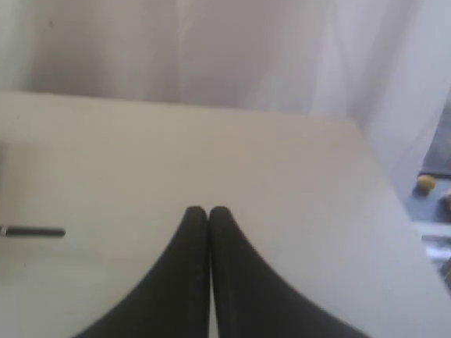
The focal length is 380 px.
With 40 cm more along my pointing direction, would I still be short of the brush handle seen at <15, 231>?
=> No.
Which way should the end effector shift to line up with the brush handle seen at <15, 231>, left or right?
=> left
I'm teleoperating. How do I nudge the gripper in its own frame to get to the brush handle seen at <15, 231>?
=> 18.7 cm to the left, 15.7 cm down and 23.7 cm forward.
